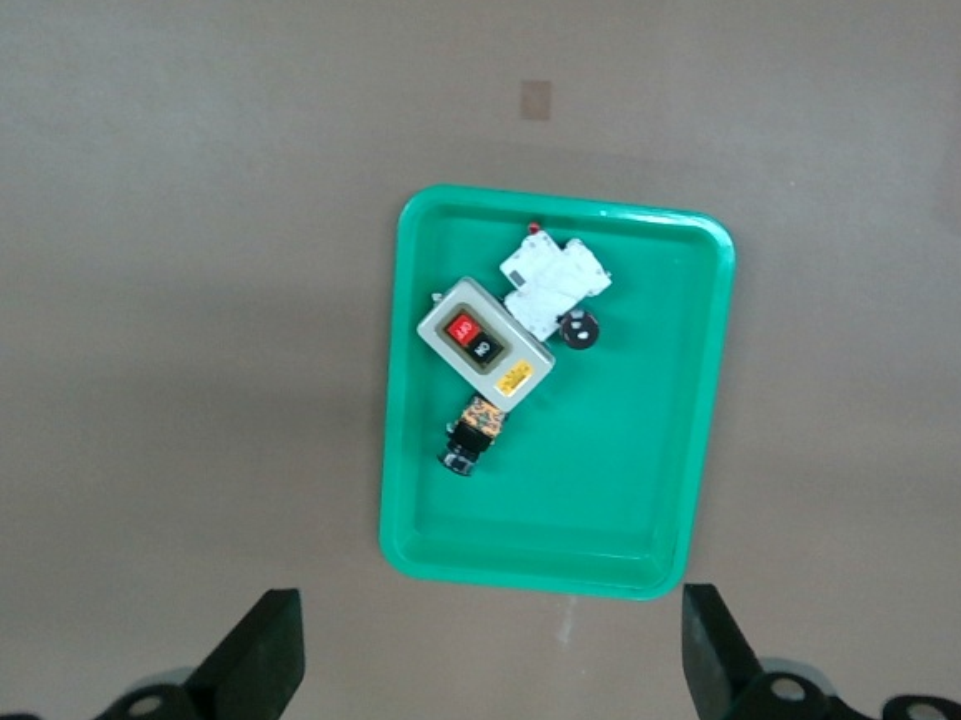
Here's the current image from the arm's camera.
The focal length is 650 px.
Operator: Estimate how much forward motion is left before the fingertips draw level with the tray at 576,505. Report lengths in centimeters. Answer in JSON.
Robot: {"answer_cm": 39.9}
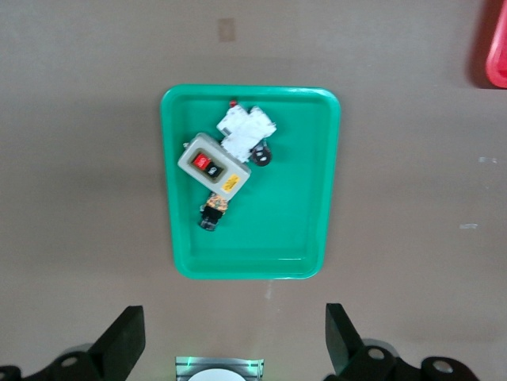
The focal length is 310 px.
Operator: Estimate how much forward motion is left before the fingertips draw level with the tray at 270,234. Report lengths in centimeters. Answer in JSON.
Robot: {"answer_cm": 38.9}
